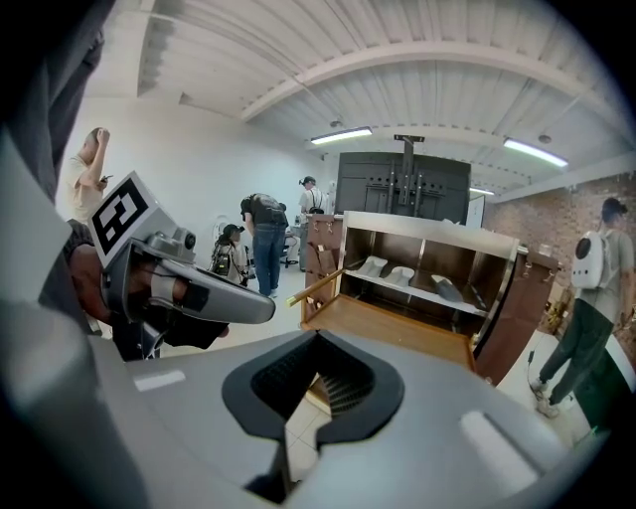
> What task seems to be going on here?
Someone seems to be using hand-held grippers to handle slippers in an open shoe cabinet.
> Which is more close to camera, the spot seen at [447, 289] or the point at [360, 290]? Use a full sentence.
In the depth comparison of the spot seen at [447, 289] and the point at [360, 290], the closer one is the spot seen at [447, 289].
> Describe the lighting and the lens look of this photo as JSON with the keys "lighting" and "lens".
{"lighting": "bright indoor lighting", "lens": "wide fisheye with dark corners"}
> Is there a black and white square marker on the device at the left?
Yes, there is.
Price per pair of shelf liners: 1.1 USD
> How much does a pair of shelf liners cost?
1.1 USD
